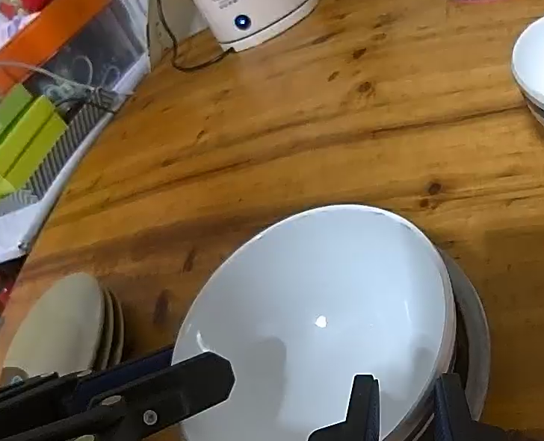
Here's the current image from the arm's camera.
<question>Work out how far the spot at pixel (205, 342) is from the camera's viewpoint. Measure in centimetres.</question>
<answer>Close to 19 centimetres.</answer>
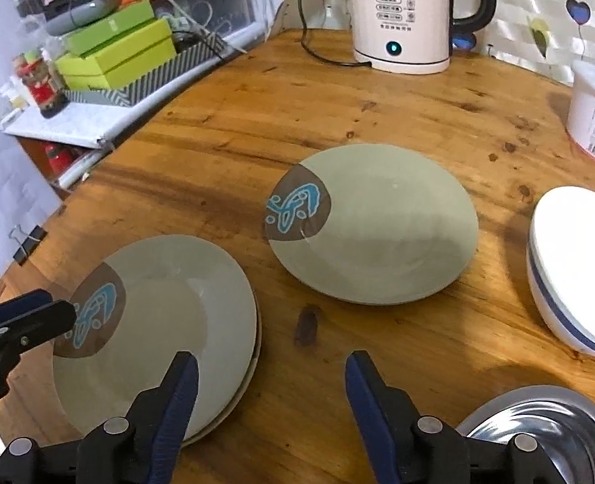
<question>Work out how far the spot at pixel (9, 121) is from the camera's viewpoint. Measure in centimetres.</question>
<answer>Close to 66 centimetres.</answer>
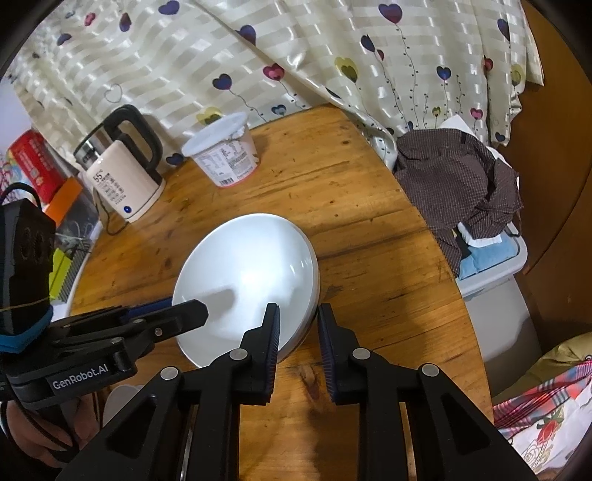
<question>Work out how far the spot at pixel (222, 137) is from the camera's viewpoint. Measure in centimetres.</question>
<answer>Close to 27 centimetres.</answer>
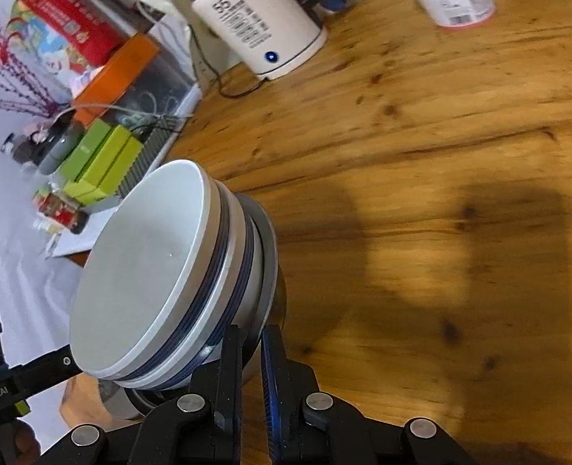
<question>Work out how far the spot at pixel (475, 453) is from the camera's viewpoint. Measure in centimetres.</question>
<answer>Close to 12 centimetres.</answer>
